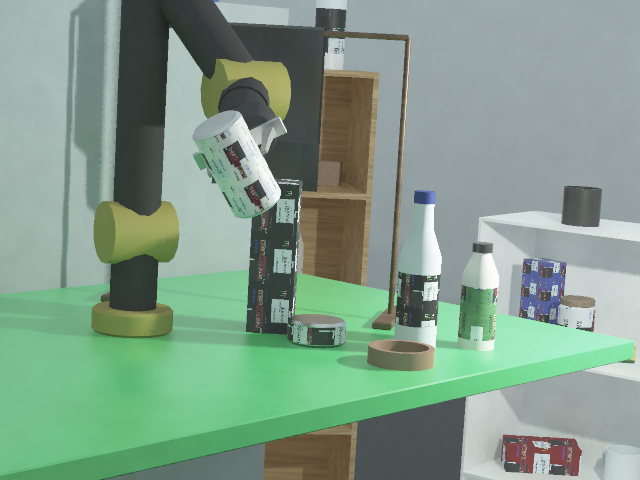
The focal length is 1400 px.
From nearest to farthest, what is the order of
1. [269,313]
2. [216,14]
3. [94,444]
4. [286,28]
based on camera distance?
[94,444], [216,14], [269,313], [286,28]

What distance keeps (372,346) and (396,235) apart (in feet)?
1.12

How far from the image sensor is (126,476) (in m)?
2.53

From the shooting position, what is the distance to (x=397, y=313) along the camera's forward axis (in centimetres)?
200.5

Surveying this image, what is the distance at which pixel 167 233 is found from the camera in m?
2.01

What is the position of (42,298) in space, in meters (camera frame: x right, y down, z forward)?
(-0.447, 0.094, 2.263)

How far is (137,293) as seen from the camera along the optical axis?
6.594 ft

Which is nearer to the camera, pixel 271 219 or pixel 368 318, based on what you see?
pixel 271 219

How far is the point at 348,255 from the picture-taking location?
358.1 cm

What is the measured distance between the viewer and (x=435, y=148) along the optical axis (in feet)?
20.11

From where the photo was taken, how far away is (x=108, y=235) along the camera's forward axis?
1.99 meters

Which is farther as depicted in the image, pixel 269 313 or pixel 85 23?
pixel 85 23

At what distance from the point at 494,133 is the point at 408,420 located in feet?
5.42

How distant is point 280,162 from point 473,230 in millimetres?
3855

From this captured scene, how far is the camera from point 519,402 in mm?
3358

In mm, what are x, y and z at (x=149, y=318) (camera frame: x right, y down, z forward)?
(-242, 112, 1996)

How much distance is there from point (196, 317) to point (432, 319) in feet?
1.30
